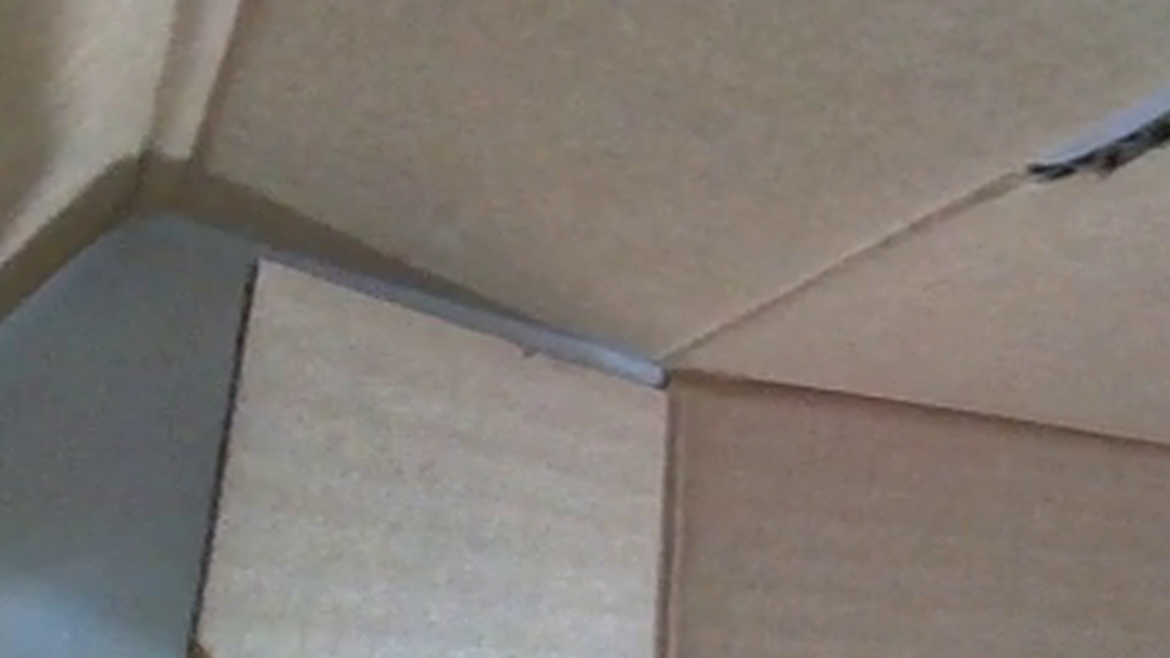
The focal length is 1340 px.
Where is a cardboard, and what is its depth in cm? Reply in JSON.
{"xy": [435, 530], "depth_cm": 12.5}
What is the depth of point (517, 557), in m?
0.13
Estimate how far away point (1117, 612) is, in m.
0.15
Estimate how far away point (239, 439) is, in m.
0.12
